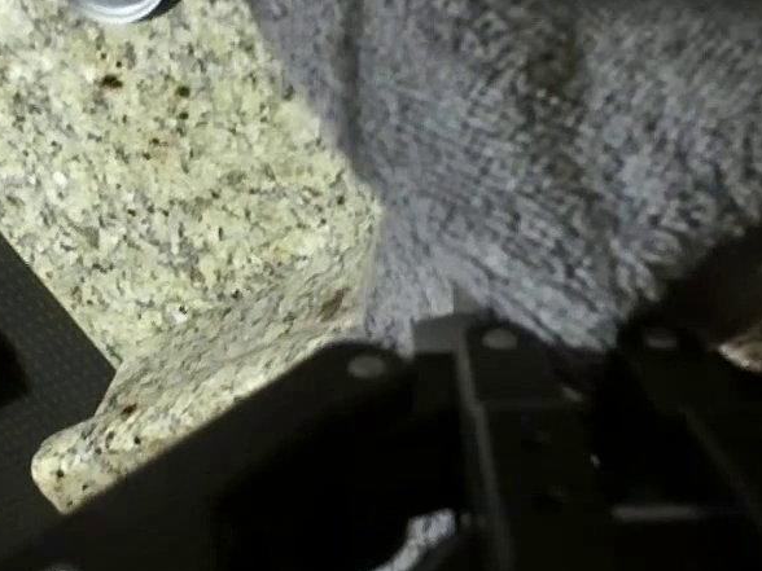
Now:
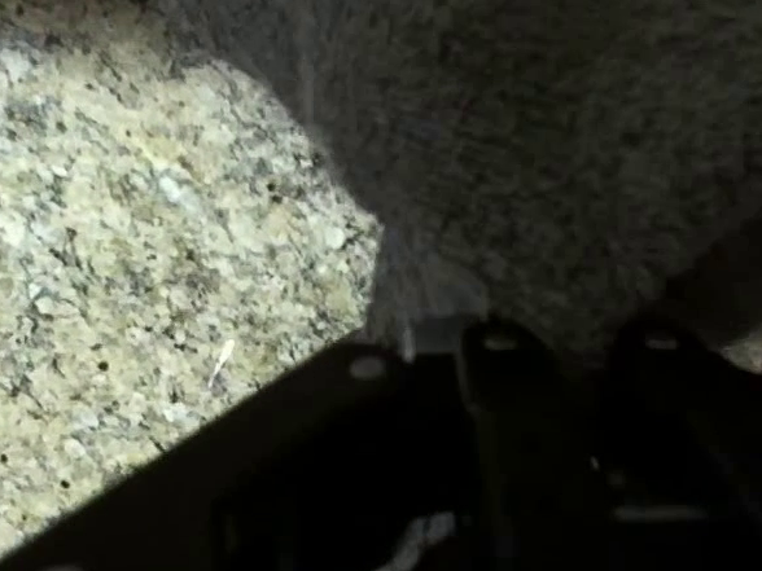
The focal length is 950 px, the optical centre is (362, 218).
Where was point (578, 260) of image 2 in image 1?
moved
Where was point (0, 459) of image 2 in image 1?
out of view
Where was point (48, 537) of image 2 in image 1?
on the gripper
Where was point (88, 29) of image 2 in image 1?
out of view
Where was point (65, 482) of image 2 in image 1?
out of view
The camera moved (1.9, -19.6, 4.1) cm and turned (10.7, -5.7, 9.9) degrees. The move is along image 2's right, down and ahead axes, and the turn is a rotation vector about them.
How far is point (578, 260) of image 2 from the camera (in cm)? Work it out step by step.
Match in image 1: it moved, so can't triangulate
Estimated depth ≈ 13.4 cm
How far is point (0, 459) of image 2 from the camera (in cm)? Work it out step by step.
Match in image 1: out of view, so can't triangulate
Estimated depth ≈ 48.0 cm
